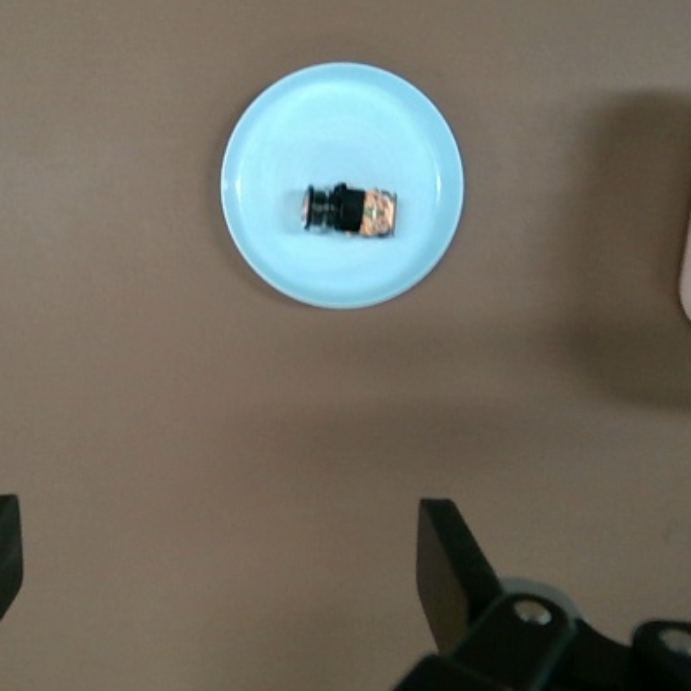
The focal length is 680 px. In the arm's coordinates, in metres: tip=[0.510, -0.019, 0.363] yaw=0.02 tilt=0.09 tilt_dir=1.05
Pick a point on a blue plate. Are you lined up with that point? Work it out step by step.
Blue plate: at (291, 134)
Spot straight below the gripper: (227, 356)
Error right in the picture ≈ 0.053 m
Error up in the picture ≈ 0.173 m
Picture right, in the arm's axes = (cos(yaw), sin(yaw)) = (cos(0.02), sin(0.02)) = (1.000, 0.020)
Picture up, in the arm's axes = (-sin(yaw), cos(yaw)) = (-0.020, 1.000)
Move = error right * picture right + error up * picture up = 0.053 * (1.000, 0.020) + 0.173 * (-0.020, 1.000) = (0.050, 0.174) m
New position = tip + move = (0.510, -0.019) + (0.050, 0.174) = (0.560, 0.155) m
Length of the move = sqrt(0.050^2 + 0.174^2) = 0.181 m
Lined up (within 0.02 m)? 0.181 >= 0.02, so no
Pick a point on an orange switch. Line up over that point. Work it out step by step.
Orange switch: at (352, 213)
Spot straight below the gripper: (227, 356)
Error right in the picture ≈ 0.095 m
Error up in the picture ≈ 0.108 m
Picture right, in the arm's axes = (cos(yaw), sin(yaw)) = (cos(0.02), sin(0.02)) = (1.000, 0.020)
Picture up, in the arm's axes = (-sin(yaw), cos(yaw)) = (-0.020, 1.000)
Move = error right * picture right + error up * picture up = 0.095 * (1.000, 0.020) + 0.108 * (-0.020, 1.000) = (0.093, 0.110) m
New position = tip + move = (0.510, -0.019) + (0.093, 0.110) = (0.603, 0.091) m
Length of the move = sqrt(0.093^2 + 0.110^2) = 0.144 m
Lined up before moving (within 0.02 m)? 0.144 >= 0.02, so no
